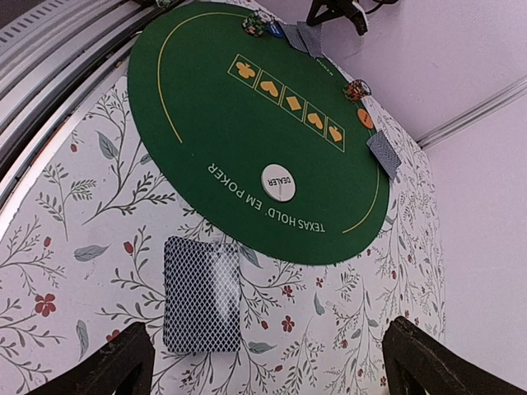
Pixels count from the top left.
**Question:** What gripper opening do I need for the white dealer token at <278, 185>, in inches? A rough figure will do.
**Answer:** Edge to edge, the white dealer token at <278, 185> spans 2 in.

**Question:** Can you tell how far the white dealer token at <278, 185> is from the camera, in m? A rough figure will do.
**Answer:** Along the camera's viewing axis, the white dealer token at <278, 185> is 0.33 m out.

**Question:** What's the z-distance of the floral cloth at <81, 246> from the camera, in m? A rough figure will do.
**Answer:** Looking through the camera, the floral cloth at <81, 246> is about 0.19 m away.

